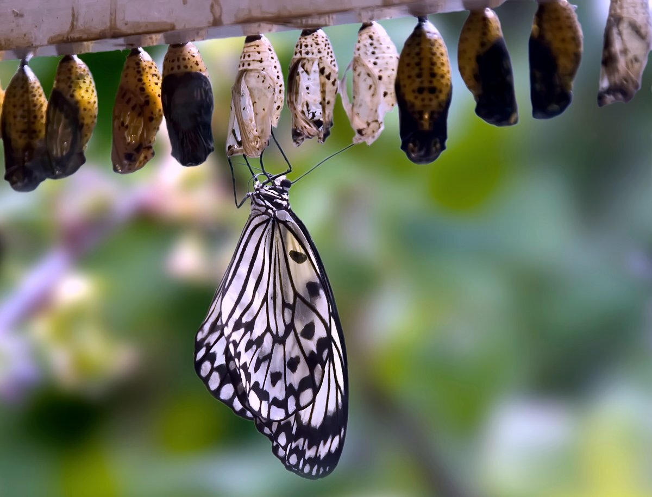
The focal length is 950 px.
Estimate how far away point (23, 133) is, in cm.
21.6
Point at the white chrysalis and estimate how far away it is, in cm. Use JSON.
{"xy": [371, 83], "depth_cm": 20.2}
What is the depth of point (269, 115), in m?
0.209
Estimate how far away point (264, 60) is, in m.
0.207
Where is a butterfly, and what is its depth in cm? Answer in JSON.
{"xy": [278, 337], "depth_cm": 24.7}
